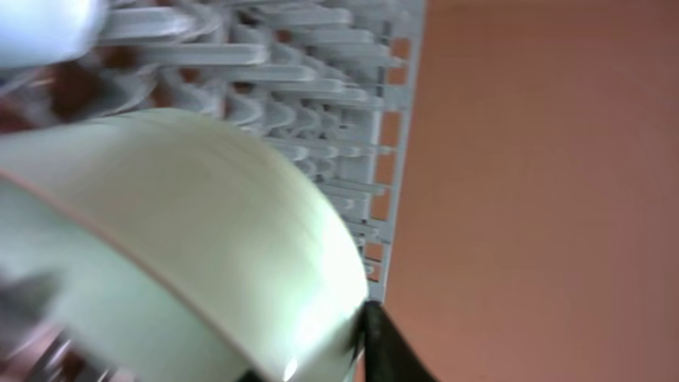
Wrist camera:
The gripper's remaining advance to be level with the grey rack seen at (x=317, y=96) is 31.2 centimetres.
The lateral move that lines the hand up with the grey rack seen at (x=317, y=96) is 2.2 centimetres left.
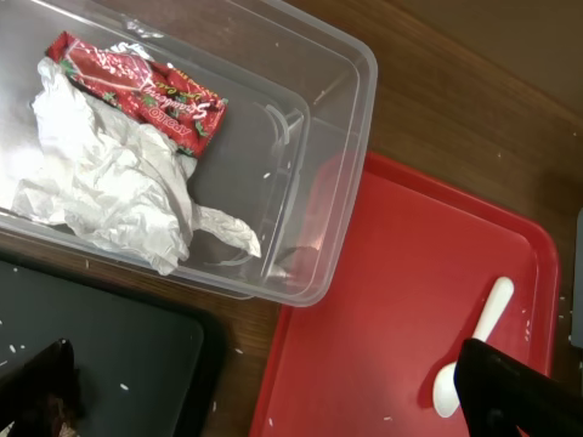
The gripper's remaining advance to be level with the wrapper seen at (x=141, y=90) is 24.7 centimetres.
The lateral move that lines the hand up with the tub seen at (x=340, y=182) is 4.8 centimetres right.
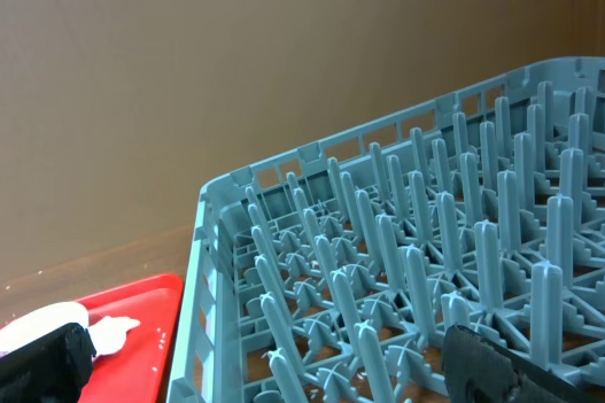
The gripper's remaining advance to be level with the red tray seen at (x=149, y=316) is 27.2 centimetres.
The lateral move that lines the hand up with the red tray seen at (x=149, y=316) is 13.8 centimetres left.
